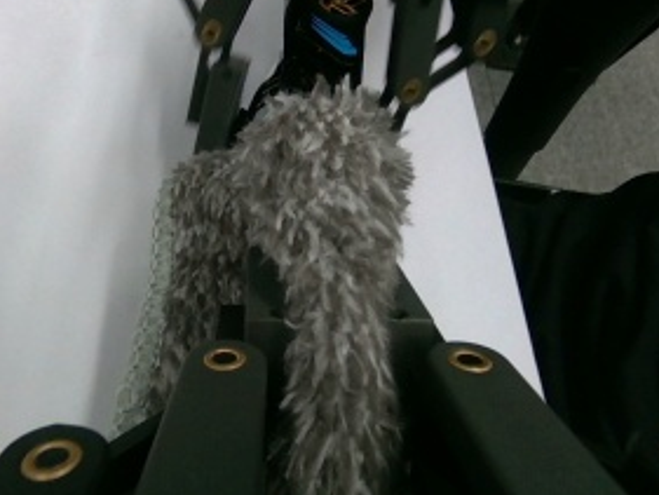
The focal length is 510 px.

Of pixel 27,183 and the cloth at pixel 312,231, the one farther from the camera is pixel 27,183.
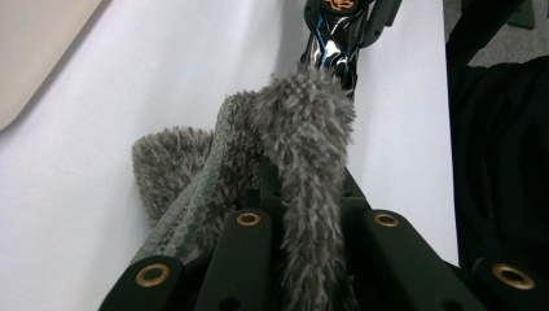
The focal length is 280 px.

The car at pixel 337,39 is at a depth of one hundred forty-seven millimetres.
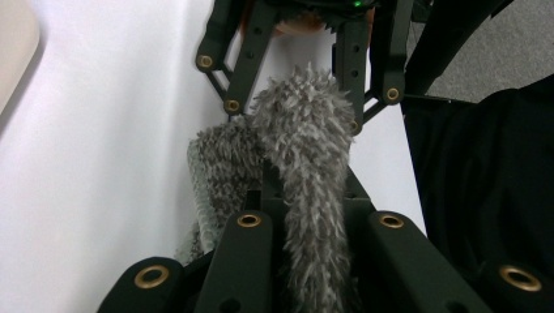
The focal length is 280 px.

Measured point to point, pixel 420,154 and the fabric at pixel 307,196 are two hundred eighty-one millimetres apart.
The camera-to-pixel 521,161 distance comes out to two hundred fifty millimetres.
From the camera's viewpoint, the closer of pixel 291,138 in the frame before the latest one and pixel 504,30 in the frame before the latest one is pixel 291,138 in the frame before the latest one.
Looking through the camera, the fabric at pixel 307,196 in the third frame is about seventy millimetres away.
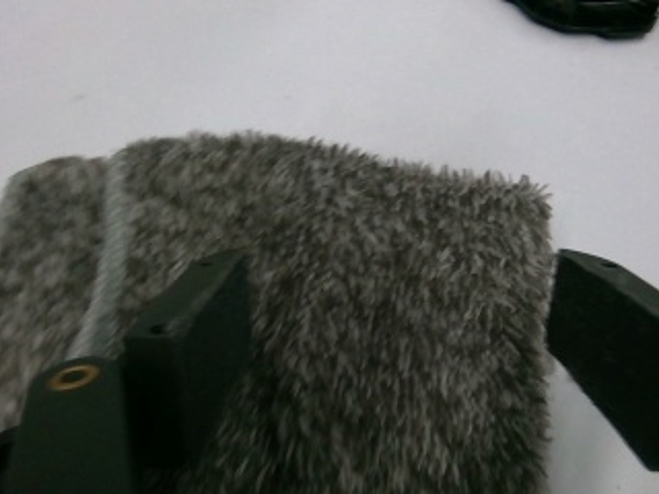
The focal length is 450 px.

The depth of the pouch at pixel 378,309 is one hundred ten millimetres.
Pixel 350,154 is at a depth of one hundred fifty millimetres.
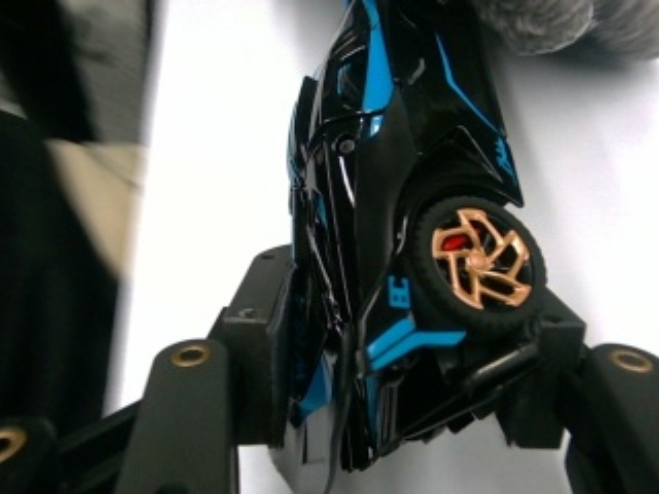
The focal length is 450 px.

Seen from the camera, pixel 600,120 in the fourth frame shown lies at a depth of one hundred fifty millimetres.
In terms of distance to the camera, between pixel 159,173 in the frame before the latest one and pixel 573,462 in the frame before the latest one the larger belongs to pixel 159,173 in the frame before the latest one.
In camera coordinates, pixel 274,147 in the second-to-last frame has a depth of one hundred forty-nine millimetres.
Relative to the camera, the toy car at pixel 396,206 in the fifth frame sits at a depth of seventy millimetres.
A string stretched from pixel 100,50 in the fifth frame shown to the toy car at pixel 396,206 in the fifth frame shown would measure one thousand three hundred fifty-one millimetres.
